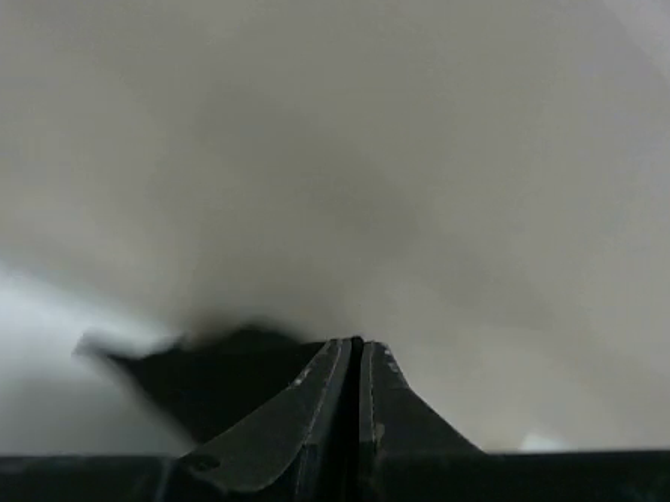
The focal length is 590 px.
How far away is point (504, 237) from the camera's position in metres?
0.59

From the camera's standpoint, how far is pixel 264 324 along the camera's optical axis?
667 millimetres

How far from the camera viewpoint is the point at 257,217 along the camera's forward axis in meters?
0.58

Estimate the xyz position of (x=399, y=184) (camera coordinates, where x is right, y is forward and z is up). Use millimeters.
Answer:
(61, 552, 61)

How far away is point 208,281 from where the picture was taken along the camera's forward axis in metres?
0.62

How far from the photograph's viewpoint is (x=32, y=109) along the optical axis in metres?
0.51

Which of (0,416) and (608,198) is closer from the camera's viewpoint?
(0,416)

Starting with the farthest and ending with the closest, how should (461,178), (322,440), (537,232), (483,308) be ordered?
(483,308) → (537,232) → (461,178) → (322,440)

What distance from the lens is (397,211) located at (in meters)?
0.57

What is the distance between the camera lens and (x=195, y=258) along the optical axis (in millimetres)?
607

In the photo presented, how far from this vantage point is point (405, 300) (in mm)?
646

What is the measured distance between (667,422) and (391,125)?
63.8 cm

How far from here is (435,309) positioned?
65.5 centimetres

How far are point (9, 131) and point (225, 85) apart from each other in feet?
0.63

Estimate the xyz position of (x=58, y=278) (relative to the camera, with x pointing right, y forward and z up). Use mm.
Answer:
(-281, 615, -29)

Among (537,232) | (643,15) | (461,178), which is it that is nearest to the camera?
(643,15)

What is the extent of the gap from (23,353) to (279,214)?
262 millimetres

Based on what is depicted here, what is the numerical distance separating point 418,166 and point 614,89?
0.18 meters

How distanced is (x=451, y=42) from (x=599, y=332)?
0.41 m

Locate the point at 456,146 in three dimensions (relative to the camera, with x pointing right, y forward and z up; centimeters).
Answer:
(10.9, 52.8, 9.3)

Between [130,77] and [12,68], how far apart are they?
0.09 m

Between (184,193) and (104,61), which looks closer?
(104,61)

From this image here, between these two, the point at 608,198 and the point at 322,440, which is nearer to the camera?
the point at 322,440
